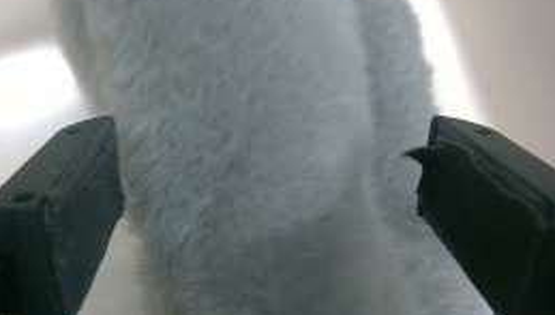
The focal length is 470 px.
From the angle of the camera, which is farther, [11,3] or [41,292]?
[11,3]

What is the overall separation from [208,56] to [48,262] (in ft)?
0.211

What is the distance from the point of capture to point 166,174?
0.108 m

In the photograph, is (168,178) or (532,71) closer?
(168,178)

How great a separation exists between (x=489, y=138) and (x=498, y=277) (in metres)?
0.028

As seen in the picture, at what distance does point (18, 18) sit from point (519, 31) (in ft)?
0.623

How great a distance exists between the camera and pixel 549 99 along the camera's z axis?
0.194 m

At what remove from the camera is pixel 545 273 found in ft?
0.254

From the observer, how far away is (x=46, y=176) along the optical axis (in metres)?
0.075

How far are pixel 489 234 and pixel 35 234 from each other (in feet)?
0.257

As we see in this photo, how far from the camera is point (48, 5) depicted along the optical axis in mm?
154

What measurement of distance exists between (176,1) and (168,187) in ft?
0.156

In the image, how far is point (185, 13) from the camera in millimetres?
116

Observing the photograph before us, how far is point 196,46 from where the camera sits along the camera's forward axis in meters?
0.115

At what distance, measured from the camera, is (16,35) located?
14.9cm

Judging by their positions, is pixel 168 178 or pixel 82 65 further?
pixel 82 65

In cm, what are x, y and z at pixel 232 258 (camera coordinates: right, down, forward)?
(-1.1, 2.3, 10.7)

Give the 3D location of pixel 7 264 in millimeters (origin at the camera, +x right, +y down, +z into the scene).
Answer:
(-42, 17, 68)

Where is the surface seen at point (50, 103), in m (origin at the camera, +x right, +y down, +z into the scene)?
(-0.075, -0.018, 0.148)

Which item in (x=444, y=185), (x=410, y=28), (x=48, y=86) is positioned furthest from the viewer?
(x=410, y=28)

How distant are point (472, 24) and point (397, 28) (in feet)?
0.140

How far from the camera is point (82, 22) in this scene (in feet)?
0.509

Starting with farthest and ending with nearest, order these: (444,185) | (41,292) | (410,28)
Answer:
1. (410,28)
2. (444,185)
3. (41,292)
